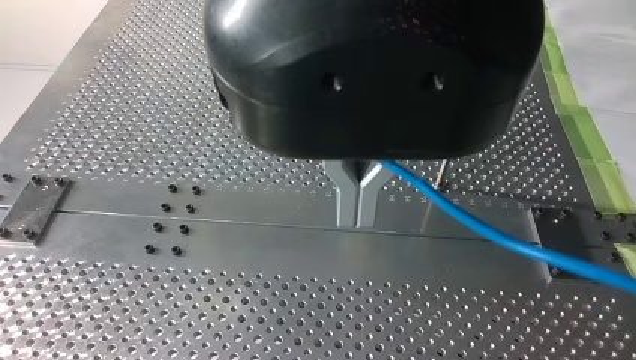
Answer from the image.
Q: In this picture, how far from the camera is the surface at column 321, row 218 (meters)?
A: Close to 0.553 meters.
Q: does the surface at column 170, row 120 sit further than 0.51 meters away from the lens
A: yes
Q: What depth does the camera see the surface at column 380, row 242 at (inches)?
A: I'd estimate 20.9 inches.
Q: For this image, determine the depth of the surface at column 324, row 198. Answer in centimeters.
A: About 57.3 centimeters from the camera.
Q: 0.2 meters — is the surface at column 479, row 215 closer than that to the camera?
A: no
